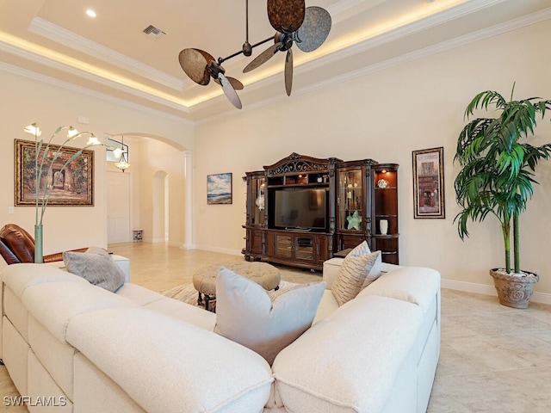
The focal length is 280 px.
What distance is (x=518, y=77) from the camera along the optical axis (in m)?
3.42

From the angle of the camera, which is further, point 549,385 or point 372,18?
point 372,18

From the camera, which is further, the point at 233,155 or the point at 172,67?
the point at 233,155

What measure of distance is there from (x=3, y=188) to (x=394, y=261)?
20.9 feet

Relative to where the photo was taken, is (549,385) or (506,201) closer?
(549,385)

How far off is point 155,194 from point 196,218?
7.85 ft

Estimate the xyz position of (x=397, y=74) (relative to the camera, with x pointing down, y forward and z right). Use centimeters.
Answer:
(-206, 430, 190)

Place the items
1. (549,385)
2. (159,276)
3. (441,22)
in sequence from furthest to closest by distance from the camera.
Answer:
(159,276) > (441,22) > (549,385)

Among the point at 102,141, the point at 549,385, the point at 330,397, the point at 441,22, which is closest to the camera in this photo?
the point at 330,397

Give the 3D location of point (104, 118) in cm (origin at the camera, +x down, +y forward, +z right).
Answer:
(-183, 571, -354)

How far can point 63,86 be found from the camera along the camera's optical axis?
16.8 feet

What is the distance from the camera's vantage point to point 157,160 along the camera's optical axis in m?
8.80

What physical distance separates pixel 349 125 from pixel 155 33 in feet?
11.2

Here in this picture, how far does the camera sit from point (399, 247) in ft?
14.0

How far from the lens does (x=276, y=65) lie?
16.1ft

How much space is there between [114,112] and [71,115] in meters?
0.83

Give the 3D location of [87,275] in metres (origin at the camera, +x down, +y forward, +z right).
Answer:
(0.52, 2.05, -1.40)

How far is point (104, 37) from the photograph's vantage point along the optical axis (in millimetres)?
4344

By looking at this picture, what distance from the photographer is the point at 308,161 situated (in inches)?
189

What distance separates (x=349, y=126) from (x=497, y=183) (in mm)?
2406

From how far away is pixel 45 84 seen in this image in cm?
493

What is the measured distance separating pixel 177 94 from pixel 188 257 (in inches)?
145

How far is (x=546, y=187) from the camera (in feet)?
10.6
